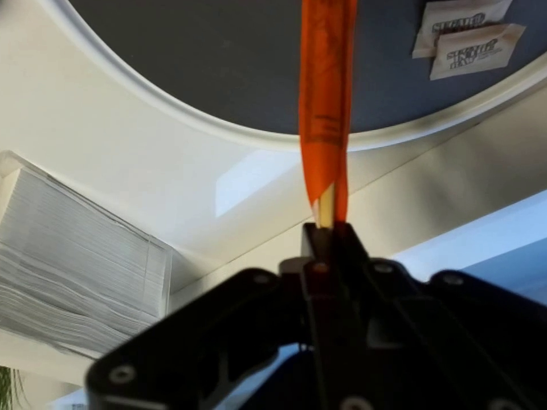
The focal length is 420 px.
> Is the pale wooden stick seen at column 325, row 208 more remote from the camera than the surface at column 23, row 86?
no
> Is the orange sleeve seen at column 326, row 97 more remote from the camera than the surface at column 0, row 259?
no
> The surface at column 532, row 154 from the pale wooden stick seen at column 325, row 208, distance? Round it.
13 in
> Give an estimate of the distance between the orange sleeve seen at column 326, row 97 and the surface at column 0, row 259. Round it.
15 in
> How far away from the viewer does the surface at column 532, row 154 sit? Round it.
16 in
> what depth is the surface at column 130, row 128 at
Round it.
17 in
> distance camera the surface at column 121, row 103
Round it.
16 in
> distance camera the surface at column 102, row 152
Round it.
18 in
